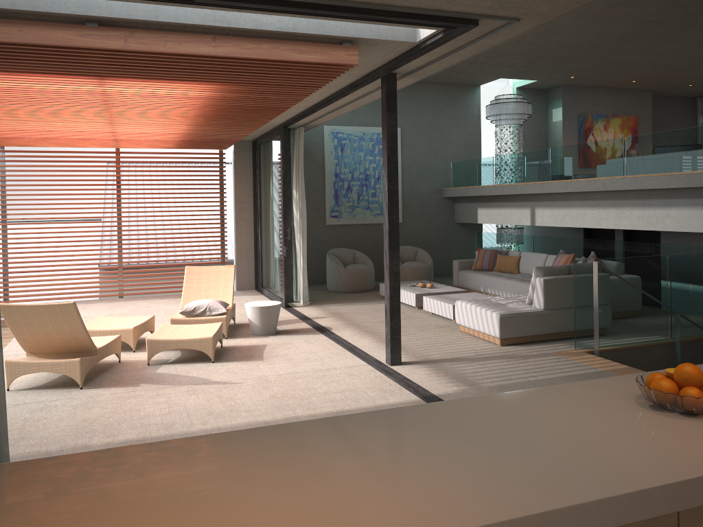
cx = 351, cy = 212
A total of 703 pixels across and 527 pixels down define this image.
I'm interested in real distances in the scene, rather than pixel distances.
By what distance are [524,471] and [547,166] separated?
9.35 meters

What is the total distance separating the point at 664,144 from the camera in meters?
8.11

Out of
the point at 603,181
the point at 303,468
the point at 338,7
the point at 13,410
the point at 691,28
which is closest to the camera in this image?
the point at 303,468

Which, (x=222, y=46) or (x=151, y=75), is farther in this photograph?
(x=151, y=75)

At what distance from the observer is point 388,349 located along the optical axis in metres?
6.15

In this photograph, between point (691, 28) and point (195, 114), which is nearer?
point (195, 114)

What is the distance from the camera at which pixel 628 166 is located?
28.5ft

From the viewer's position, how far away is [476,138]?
542 inches

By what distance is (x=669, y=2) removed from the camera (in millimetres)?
8228

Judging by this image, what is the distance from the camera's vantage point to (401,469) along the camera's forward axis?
1.66m

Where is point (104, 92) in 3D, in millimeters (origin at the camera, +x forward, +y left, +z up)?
(5900, 2407, 1164)

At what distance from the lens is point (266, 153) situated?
35.7ft

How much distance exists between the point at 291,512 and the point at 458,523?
1.28ft

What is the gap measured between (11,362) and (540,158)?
8.46m

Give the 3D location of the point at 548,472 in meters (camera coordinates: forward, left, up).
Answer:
(1.62, -0.53, -0.70)

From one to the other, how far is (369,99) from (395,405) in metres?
4.03

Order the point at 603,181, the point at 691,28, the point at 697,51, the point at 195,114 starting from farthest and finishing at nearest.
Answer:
the point at 697,51
the point at 691,28
the point at 603,181
the point at 195,114

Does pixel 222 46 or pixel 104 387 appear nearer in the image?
pixel 222 46

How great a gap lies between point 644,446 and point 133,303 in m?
9.99

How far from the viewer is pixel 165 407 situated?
5005mm

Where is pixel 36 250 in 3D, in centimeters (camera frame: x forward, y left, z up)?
(1696, 880, -105)

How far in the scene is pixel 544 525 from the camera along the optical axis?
142cm

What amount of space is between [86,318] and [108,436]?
5.30m
